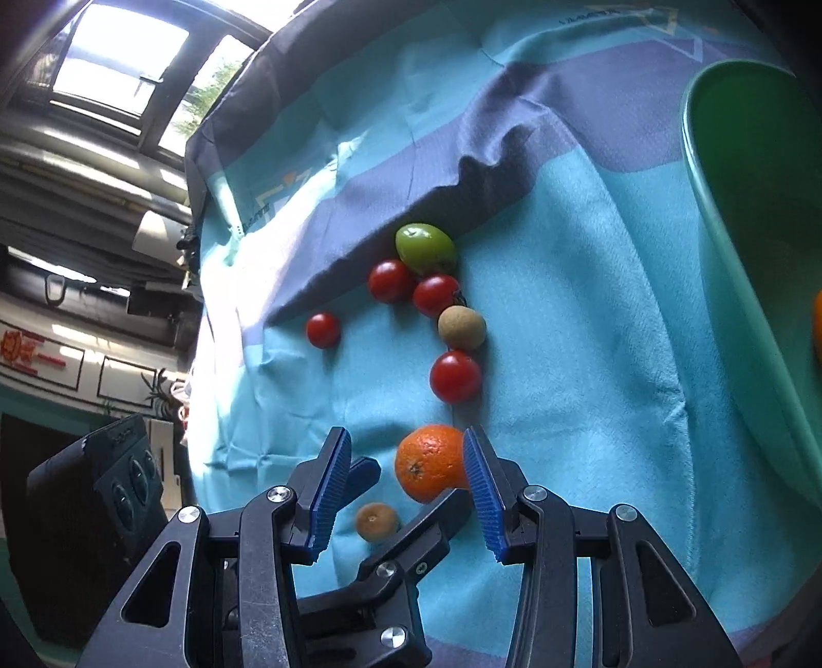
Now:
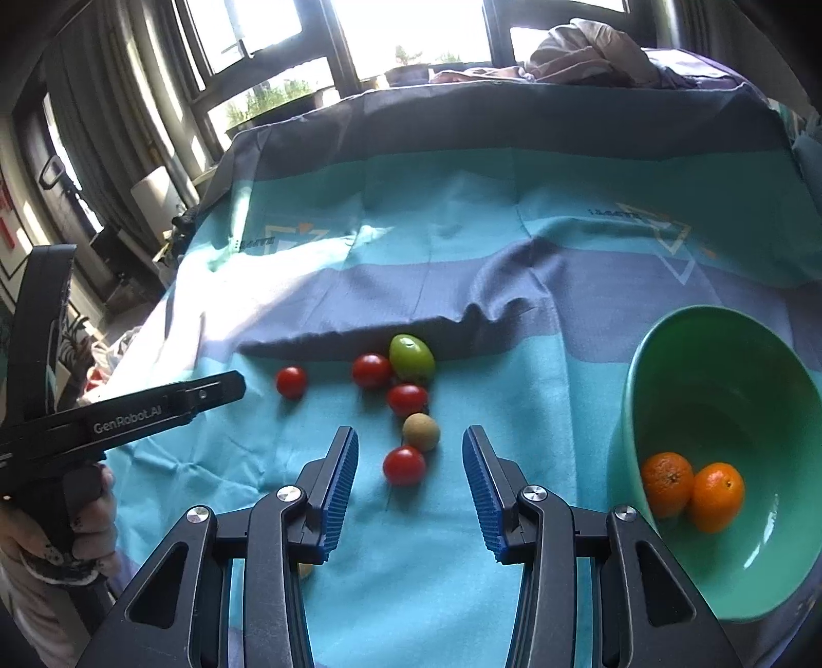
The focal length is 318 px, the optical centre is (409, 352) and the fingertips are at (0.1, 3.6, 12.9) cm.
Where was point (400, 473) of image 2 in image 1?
[452, 387]
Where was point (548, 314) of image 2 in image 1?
[555, 130]
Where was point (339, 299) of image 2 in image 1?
[339, 224]
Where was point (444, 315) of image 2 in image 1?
[440, 184]
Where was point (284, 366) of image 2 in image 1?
[309, 317]
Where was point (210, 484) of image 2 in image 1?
[289, 466]
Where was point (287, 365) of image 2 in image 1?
[312, 315]
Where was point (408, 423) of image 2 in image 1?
[441, 324]
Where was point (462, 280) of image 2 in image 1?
[451, 142]
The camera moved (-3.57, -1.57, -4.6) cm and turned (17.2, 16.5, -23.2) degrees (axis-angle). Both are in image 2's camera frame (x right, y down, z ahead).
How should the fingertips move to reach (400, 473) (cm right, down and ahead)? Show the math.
Match in image 1: (452, 387)
Lens distortion: small
Corrected for the turn = (452, 387) rotated by (-17.2, -16.5, 23.2) degrees = (321, 485)
Shift in x = 321 - 400 = -79 px
Pixels from centre = 321 - 409 = -88 px
Depth = (focal length · move right - pixels from centre · move ahead) / shift = (318 · (-3.57) - (-88) · (-4.6)) / (-79) = (-1135.26 - 404.8) / (-79) = -1540.06 / (-79) = 19.5 cm
Right of the camera ≈ -0.6 cm
Down from the camera ≈ 7.8 cm
Offset = (right, down, depth) - fingertips = (-0.6, 7.8, 19.5) - (0.1, 3.6, 12.9) = (-0.7, 4.2, 6.6) cm
Would closing now pinch that exact spot? no
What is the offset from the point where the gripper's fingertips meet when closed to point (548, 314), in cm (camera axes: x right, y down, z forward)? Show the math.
Match in image 1: (555, 130)
Lens distortion: too large to triangulate
Depth by eye ≈ 23.1 cm
Right of the camera ≈ 10.9 cm
Down from the camera ≈ -3.0 cm
Offset = (right, down, depth) - fingertips = (10.9, -3.0, 23.1) - (0.1, 3.6, 12.9) = (10.8, -6.6, 10.2) cm
Would closing now pinch that exact spot? no
